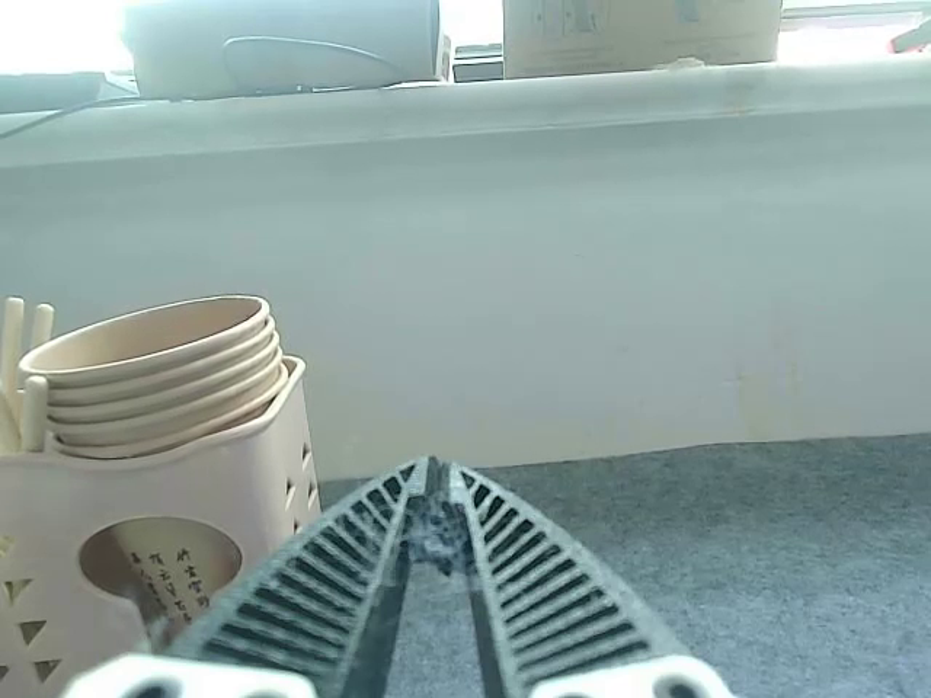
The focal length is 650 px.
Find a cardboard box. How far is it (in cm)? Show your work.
Location: (554, 37)
Opposite edges: (505, 39), (777, 39)
Size in pixels = 777 - 505 = 272 px
True size ≈ 18.1 cm
Depth = focal length × true size / size in pixels = 650 × 18.1 / 272 = 43.3 cm
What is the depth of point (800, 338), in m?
0.477
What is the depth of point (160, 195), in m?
0.432
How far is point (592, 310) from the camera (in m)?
0.465
